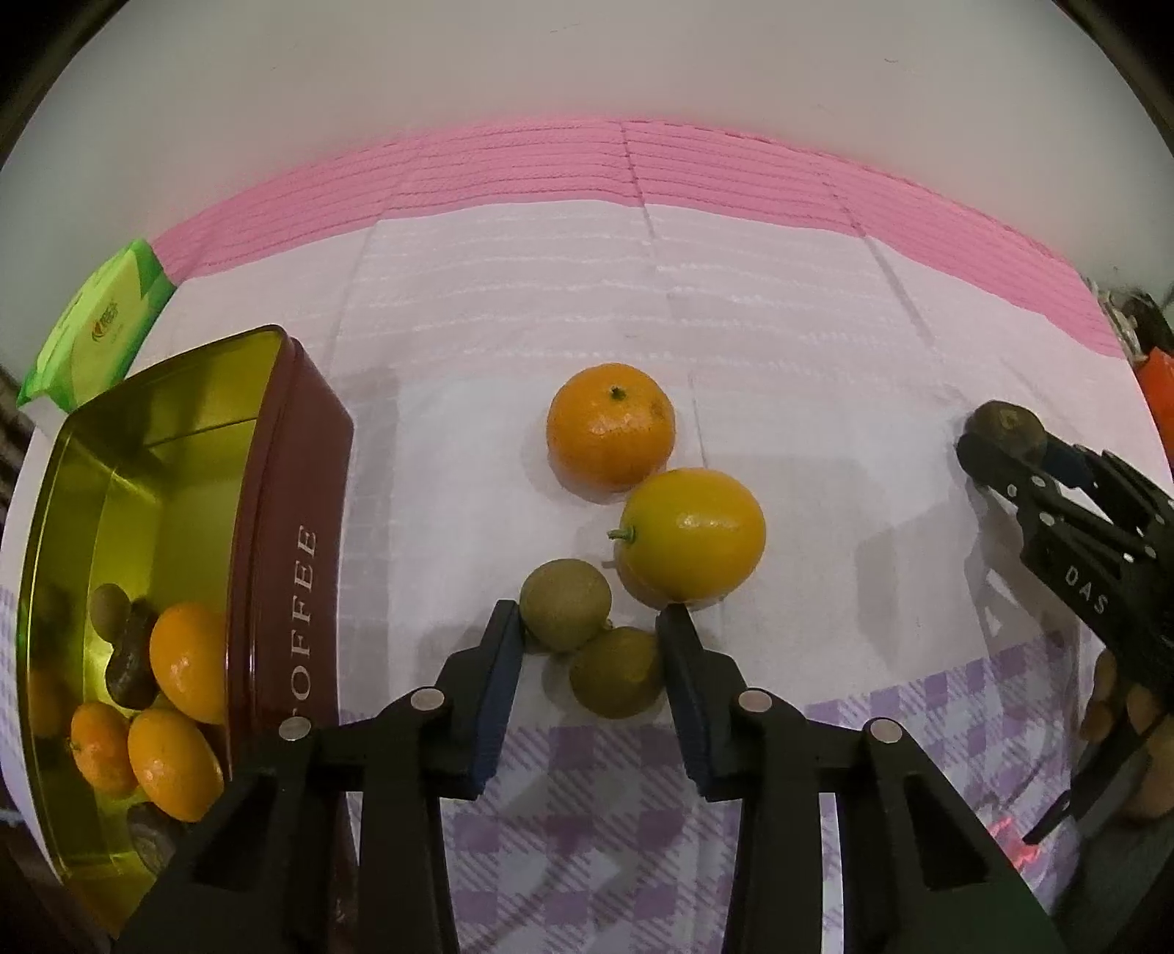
The table at (771, 330) or the mandarin at (611, 425): which one is nearer the camera?
The mandarin is in front.
How broad is the mandarin at (611, 425)? I need it in inches.
About 1.4 in.
How far do you reckon the yellow-orange fruit at (690, 536) is from the mandarin at (611, 425)? I need it in inches.
Straight line: 1.4 in.
Quick check: how far is the coffee tin at (294, 528) from the table at (771, 330)? I need it in inches.
It's about 7.3 in.
